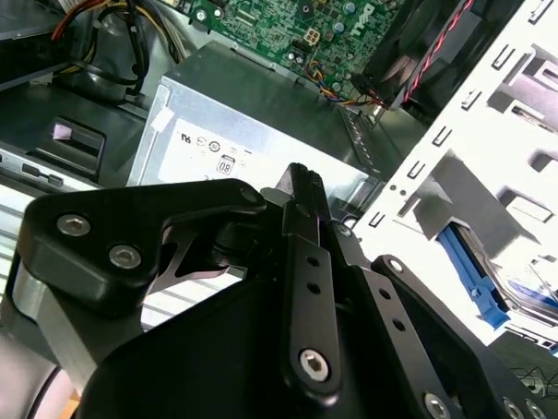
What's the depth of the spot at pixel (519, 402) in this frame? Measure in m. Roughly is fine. 0.08 metres.
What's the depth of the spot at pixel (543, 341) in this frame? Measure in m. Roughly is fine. 0.30 metres.
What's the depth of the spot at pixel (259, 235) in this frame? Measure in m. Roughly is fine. 0.11 metres.
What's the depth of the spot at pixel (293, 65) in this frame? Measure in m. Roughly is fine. 0.32 metres.
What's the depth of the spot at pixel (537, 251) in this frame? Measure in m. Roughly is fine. 0.26 metres.
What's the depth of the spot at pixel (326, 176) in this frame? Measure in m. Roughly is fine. 0.22 metres.
